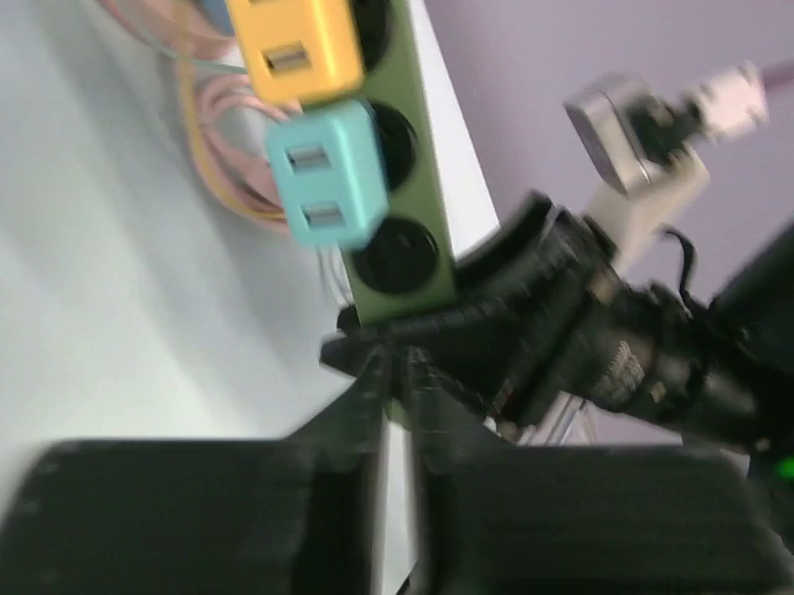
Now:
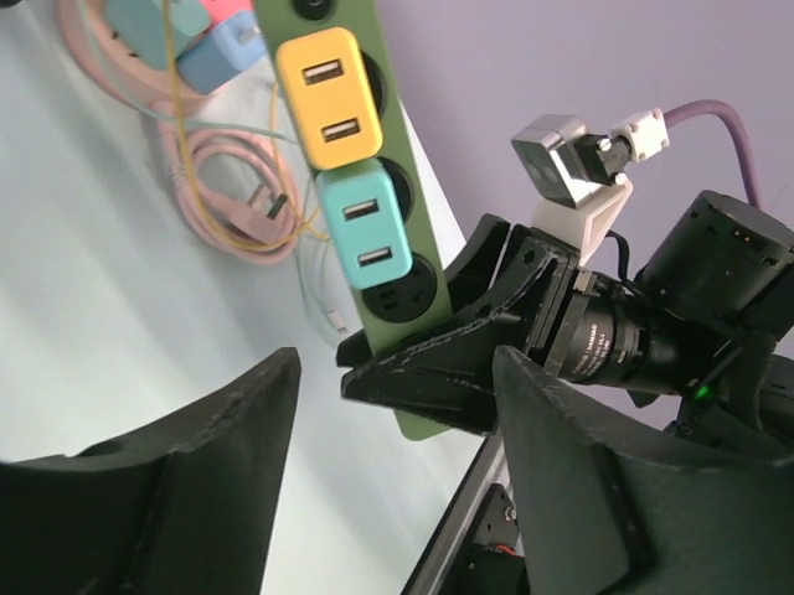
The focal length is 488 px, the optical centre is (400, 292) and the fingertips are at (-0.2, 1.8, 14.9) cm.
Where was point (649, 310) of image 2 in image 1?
[712, 341]
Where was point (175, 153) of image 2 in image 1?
[190, 100]
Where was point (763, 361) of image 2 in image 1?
out of view
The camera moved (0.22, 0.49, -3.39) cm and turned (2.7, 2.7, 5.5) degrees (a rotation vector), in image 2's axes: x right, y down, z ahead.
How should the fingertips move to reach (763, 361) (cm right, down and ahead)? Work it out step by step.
In image 1: out of view, so can't triangulate
Depth ~ 24.7 cm
Right of the camera ~ 18.7 cm
Down from the camera ~ 3.6 cm
From the fingertips = (right, down, depth) - fingertips = (18.7, 3.6, 24.7) - (-0.2, 1.8, 14.9) = (18.9, 1.8, 9.8) cm
Would the fingertips close on that exact spot? no
